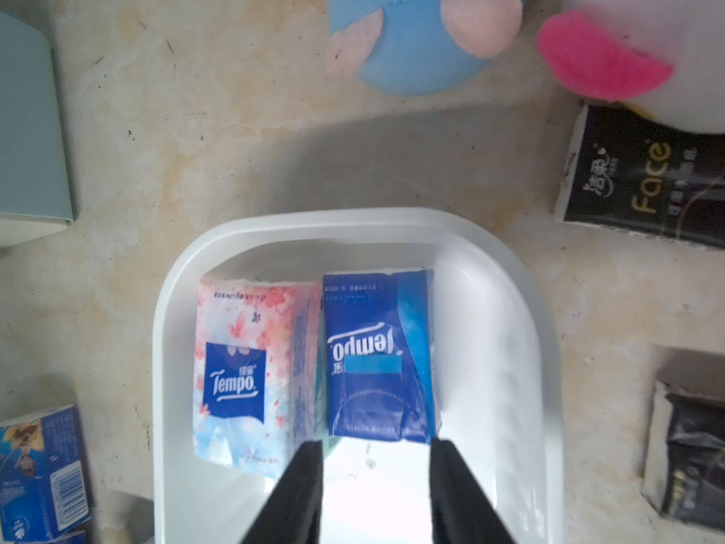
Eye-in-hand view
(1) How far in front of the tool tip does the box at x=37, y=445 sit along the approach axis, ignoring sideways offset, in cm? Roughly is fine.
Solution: It's 9 cm.
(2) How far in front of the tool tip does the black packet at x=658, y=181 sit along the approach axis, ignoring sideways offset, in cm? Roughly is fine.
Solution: It's 8 cm.
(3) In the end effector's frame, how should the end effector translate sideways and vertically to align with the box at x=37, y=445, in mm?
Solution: To center the box at x=37, y=445 on the tool axis, the gripper moves 211 mm to the left and 113 mm down.
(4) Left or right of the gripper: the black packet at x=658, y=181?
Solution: Right, I think.
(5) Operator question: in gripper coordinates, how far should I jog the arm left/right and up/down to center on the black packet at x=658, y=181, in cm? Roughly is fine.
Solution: You'd move 12 cm to the right and 5 cm up.
